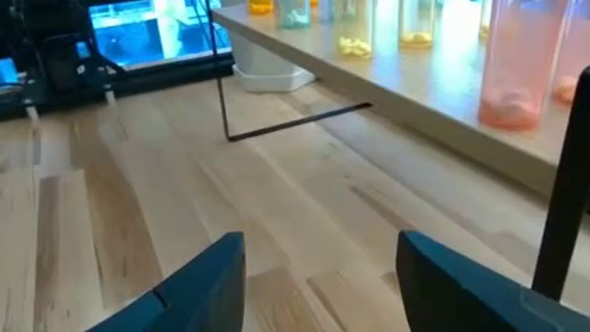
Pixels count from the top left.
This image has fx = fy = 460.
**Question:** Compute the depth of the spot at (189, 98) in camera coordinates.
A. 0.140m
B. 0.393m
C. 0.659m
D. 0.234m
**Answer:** C

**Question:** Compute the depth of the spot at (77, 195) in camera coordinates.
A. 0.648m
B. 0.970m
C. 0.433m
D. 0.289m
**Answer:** C

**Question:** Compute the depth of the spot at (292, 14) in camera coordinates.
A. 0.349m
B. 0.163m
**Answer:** A

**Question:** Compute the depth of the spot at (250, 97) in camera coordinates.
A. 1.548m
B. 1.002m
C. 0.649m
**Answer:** C

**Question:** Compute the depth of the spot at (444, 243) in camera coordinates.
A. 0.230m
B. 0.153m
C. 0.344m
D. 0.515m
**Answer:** C

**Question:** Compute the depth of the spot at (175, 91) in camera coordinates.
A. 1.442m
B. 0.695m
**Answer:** B

